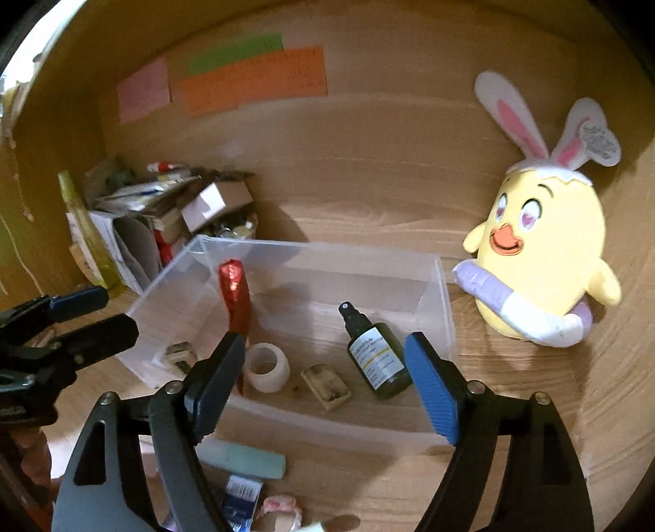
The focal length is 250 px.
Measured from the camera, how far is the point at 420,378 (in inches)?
3.64

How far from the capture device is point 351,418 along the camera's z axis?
178mm

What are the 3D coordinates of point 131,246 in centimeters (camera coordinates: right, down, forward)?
(-24.8, -3.3, 25.8)

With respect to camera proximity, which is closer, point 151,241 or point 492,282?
point 492,282

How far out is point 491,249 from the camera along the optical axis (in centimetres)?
20.1

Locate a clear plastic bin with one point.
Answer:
(443, 310)

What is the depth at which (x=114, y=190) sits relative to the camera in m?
0.330

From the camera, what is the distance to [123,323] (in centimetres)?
9.8

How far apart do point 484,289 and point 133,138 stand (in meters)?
0.564

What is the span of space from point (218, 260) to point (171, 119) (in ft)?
0.824

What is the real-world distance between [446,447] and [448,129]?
1.029 ft

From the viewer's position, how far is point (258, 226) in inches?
14.78

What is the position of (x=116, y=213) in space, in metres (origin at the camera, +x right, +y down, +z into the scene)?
(-0.258, -0.073, 0.231)

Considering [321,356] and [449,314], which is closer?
[449,314]

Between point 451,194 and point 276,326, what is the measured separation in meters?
0.259

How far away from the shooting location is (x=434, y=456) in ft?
0.465

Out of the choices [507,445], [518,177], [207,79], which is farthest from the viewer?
[207,79]

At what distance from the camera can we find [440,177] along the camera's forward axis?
0.872 ft
